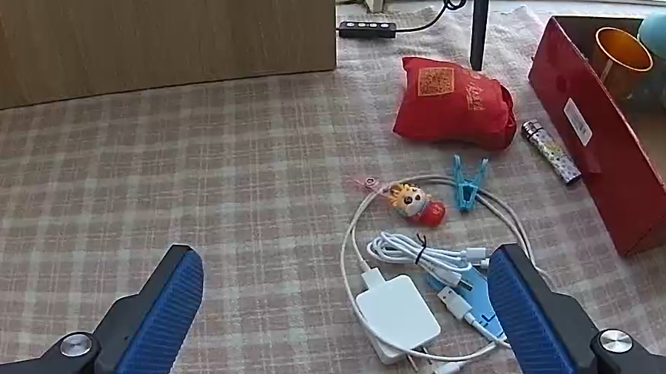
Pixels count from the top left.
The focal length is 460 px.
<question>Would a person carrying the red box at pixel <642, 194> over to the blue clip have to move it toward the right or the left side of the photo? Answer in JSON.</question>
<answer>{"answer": "left"}</answer>
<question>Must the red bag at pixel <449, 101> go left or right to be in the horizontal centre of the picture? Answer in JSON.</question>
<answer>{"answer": "left"}</answer>
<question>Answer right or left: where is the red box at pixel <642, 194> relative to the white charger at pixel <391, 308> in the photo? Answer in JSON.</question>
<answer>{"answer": "right"}</answer>
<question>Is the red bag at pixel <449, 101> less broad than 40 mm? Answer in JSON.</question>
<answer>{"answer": false}</answer>
